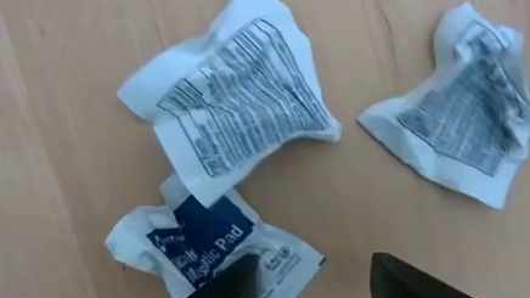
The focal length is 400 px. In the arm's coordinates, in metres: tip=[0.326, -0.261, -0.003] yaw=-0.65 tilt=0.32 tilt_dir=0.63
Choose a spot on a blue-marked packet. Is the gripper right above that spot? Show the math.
Blue-marked packet: at (278, 266)
Spot straight below the gripper: (310, 268)
Offset right in the picture ≈ -0.009 m
Offset up in the picture ≈ 0.001 m
Picture right, in the arm's axes = (cos(yaw), sin(yaw)) = (cos(-0.65), sin(-0.65)) = (0.796, -0.605)
Picture up, in the arm's axes = (-sin(yaw), cos(yaw)) = (0.605, 0.796)
Move = offset right × picture right + offset up × picture up = -0.009 × (0.796, -0.605) + 0.001 × (0.605, 0.796) = (-0.007, 0.006) m
New position = tip + move = (0.326, -0.261) + (-0.007, 0.006) = (0.319, -0.255) m
Distance to move = √((-0.007)² + 0.006²) = 0.009 m
Lined up (within 0.02 m)? 0.009 < 0.02, so yes
